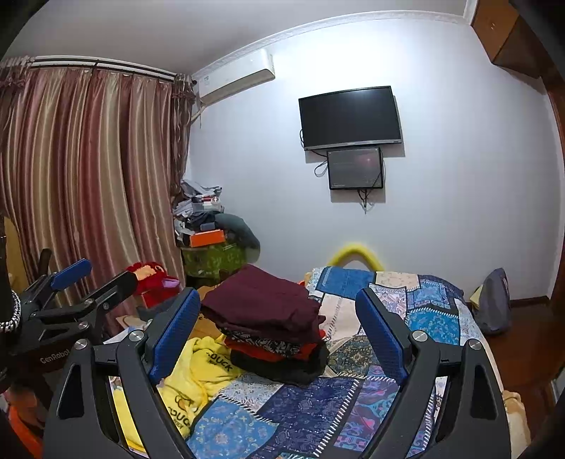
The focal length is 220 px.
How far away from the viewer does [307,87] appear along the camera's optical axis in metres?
1.41

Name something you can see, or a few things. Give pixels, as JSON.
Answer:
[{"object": "grey bag", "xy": [494, 303]}]

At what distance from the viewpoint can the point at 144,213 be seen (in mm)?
1534

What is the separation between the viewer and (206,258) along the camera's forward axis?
5.333 ft

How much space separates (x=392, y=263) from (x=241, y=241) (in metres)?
1.22

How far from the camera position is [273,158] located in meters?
1.68

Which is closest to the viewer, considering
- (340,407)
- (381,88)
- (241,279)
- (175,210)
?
(340,407)

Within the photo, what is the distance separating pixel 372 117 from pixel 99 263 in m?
2.17

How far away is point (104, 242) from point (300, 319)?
4.958 ft

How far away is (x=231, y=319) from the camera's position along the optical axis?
1.455ft

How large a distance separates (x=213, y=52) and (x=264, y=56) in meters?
0.59

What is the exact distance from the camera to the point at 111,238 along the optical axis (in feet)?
4.19

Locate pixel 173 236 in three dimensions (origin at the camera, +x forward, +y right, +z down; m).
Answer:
(1.722, -0.875, 0.013)

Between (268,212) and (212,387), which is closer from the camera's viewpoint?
(212,387)

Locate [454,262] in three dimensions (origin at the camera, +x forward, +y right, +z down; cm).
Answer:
(117.5, 128.4, 20.5)

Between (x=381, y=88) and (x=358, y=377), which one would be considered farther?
(x=381, y=88)

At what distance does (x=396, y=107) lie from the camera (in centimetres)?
114.5

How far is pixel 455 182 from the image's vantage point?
1076 mm
